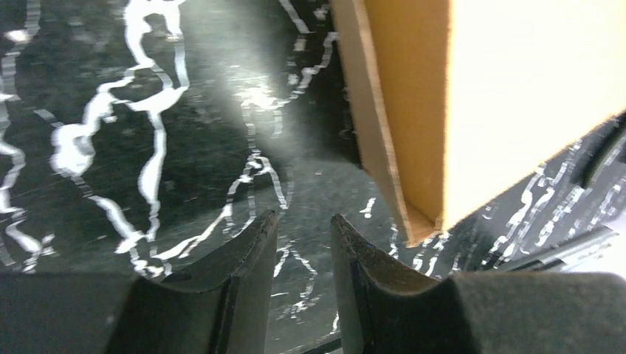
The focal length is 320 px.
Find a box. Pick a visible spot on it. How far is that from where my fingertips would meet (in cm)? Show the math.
Where the fingertips would meet: at (302, 218), depth ≈ 14.9 cm
Box: at (486, 79), depth ≈ 10.5 cm
Ahead = object depth − fingertip depth = 10.5 − 14.9 = -4.4 cm
Right of the fingertips ≈ 6.2 cm
Down from the fingertips ≈ -5.1 cm
Total distance = √(ahead² + right² + down²) = √((-4.4)² + 6.2² + (-5.1)²) = 9.2 cm
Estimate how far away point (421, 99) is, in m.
0.11
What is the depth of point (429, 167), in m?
0.12
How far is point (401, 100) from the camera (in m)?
0.12
